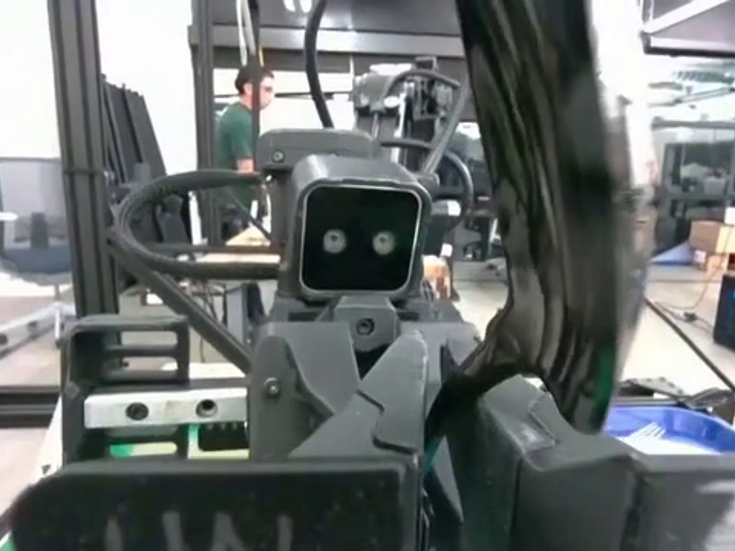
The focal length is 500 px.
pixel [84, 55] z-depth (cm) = 52
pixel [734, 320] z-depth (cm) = 303
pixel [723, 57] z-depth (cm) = 410
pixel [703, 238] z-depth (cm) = 443
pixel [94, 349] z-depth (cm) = 17
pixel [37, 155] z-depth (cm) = 347
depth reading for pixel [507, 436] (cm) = 6
